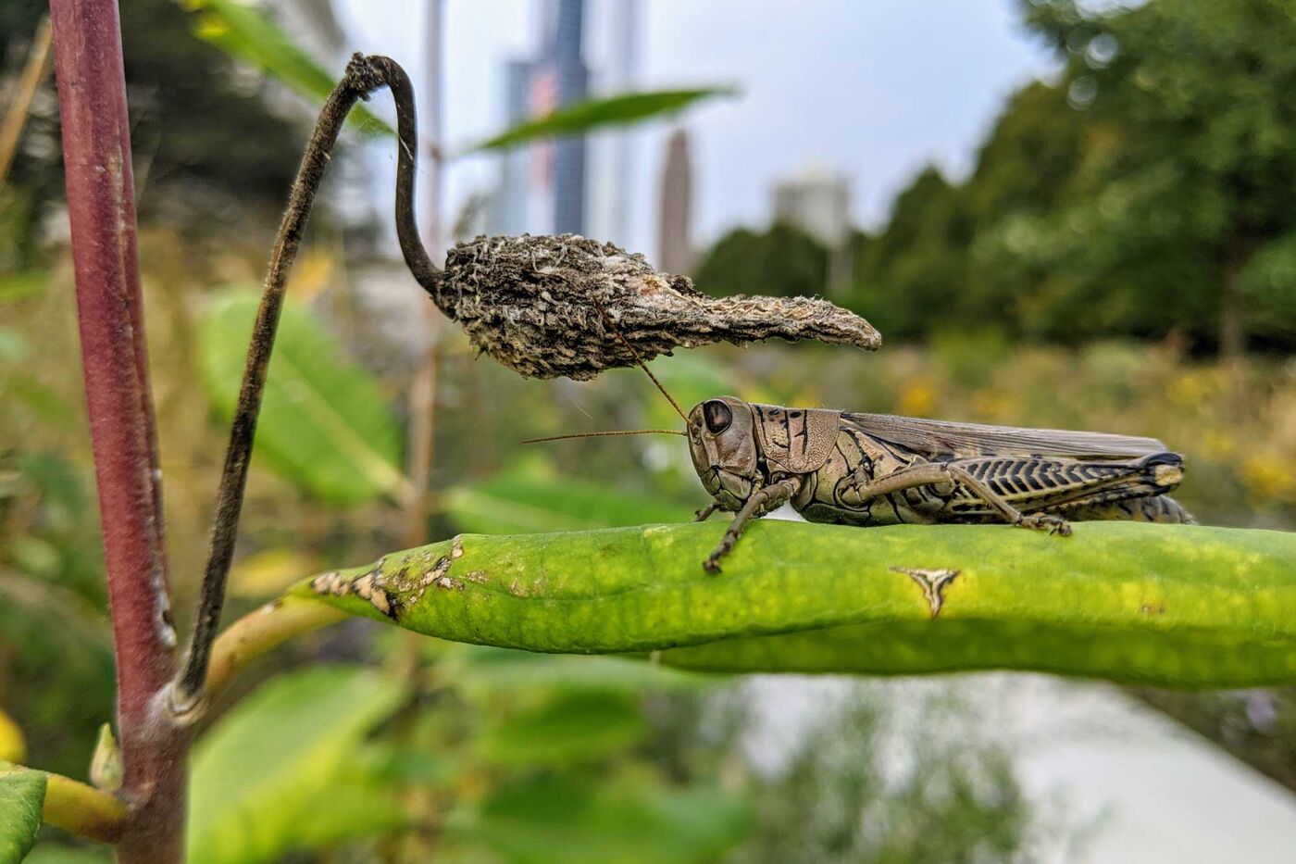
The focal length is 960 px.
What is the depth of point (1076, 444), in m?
0.138
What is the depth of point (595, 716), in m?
0.247
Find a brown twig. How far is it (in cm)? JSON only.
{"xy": [268, 324], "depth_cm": 7.7}
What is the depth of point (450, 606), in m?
0.081
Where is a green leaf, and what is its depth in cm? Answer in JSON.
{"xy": [600, 116], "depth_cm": 19.1}
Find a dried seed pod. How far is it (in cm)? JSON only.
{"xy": [600, 292], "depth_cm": 7.7}
